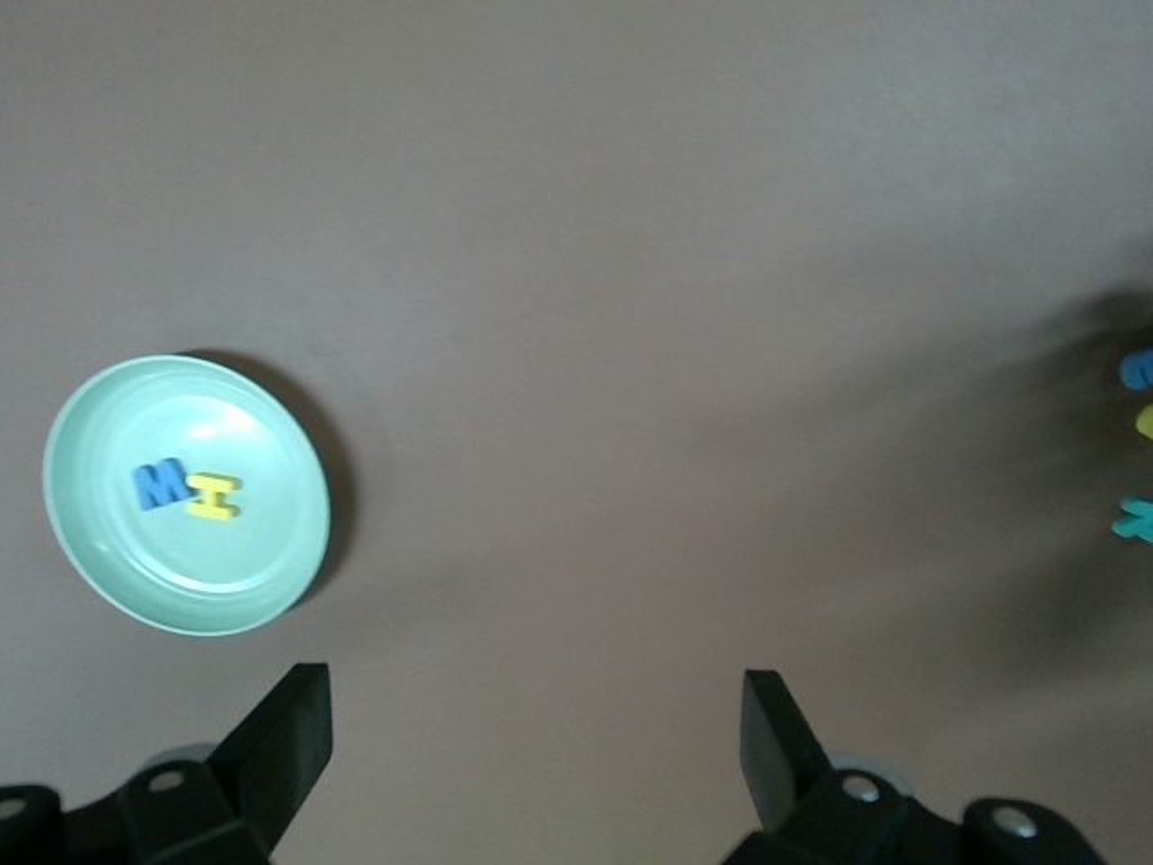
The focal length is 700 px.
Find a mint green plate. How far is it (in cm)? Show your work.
Location: (182, 572)
Edge pixels: (53, 429), (319, 562)
Size in pixels = sqrt((319 - 53)**2 + (562 - 429)**2) = 297 px
True size ~ 20.0 cm
Distance = focal length * true size / size in pixels = 700 * 20.0 / 297 = 47.1 cm
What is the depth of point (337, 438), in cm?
48.2
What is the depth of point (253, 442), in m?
0.480
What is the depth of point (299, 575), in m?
0.483
